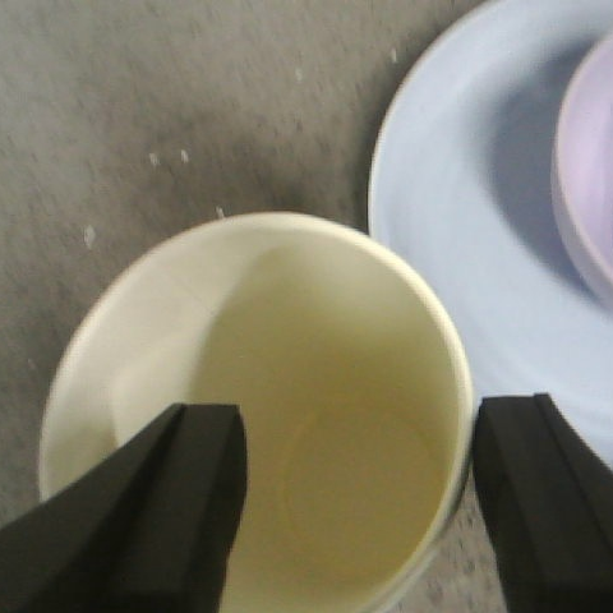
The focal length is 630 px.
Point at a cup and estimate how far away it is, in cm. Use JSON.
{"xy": [282, 316], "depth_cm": 15.5}
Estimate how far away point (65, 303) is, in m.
0.275
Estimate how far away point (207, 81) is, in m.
0.306
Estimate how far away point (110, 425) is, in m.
0.136
